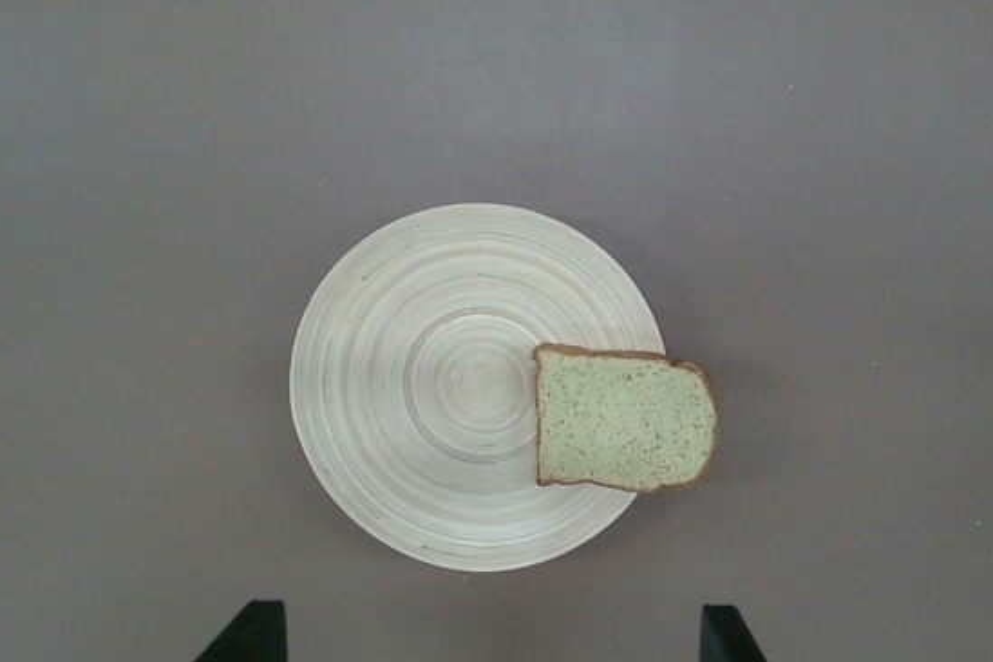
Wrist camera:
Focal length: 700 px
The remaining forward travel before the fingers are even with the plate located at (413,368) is 40.9 cm.
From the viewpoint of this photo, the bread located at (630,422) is 53.7 cm away.
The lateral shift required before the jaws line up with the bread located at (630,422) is 7.8 cm right.
